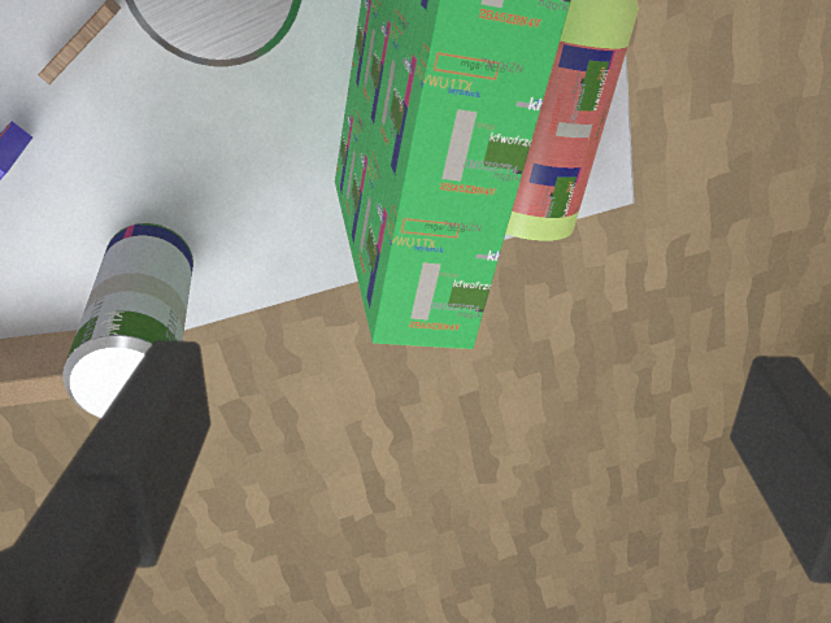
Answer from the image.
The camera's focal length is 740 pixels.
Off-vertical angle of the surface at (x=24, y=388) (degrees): 90
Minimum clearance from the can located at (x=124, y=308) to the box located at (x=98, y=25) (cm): 9.4
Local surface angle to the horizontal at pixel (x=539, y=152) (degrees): 22
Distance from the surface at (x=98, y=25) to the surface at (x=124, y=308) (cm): 14.6
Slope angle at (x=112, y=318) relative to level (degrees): 90
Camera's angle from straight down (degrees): 34
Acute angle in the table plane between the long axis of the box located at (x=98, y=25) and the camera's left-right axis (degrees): 40
